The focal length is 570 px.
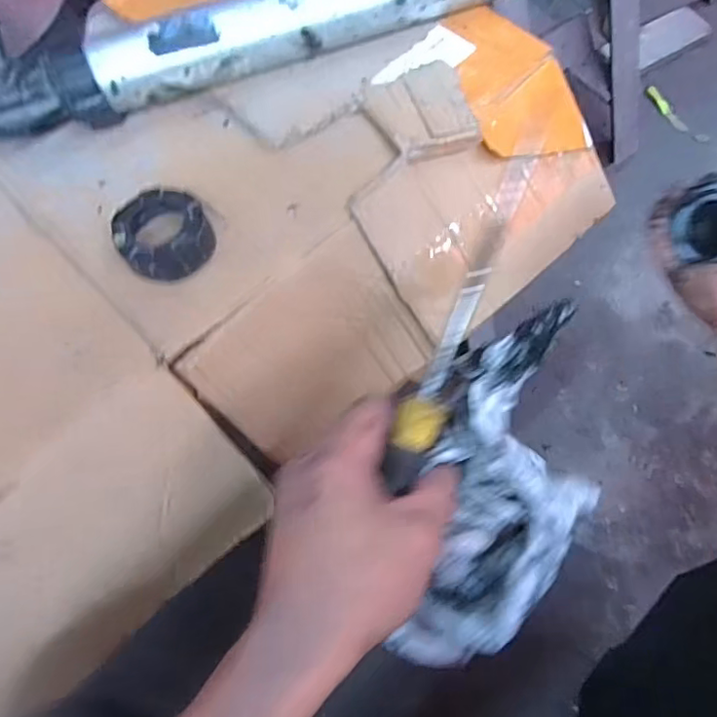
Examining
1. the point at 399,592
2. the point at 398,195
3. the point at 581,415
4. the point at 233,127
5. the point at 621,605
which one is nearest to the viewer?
the point at 399,592

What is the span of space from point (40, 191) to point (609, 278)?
692 millimetres

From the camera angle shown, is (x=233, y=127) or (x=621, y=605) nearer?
(x=233, y=127)

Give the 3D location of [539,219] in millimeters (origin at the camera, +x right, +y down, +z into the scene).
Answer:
(161, -122, 502)

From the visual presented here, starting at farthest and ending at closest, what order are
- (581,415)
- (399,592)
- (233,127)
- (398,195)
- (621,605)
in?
1. (581,415)
2. (621,605)
3. (233,127)
4. (398,195)
5. (399,592)

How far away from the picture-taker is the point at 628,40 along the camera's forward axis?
76.0 centimetres

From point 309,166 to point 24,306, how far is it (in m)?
0.233

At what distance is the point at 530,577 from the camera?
0.946 ft

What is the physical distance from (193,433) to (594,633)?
50.3 centimetres

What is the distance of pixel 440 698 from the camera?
1.879 feet

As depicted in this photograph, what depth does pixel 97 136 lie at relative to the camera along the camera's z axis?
0.511m

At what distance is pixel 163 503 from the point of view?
418 millimetres

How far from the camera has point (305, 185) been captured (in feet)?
1.523

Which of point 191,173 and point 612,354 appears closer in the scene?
point 191,173

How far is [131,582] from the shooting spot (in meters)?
0.418

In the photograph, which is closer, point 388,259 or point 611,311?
point 388,259

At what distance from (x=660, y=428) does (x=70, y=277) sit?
664 mm

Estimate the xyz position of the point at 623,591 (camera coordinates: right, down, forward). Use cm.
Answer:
(31.2, 27.4, 62.5)

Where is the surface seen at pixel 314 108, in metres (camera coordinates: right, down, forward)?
(-0.034, -0.203, 0.494)

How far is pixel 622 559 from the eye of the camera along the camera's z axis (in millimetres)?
641

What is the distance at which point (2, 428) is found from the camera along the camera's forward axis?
386mm

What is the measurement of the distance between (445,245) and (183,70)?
246mm

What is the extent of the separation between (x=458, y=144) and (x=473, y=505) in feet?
0.983
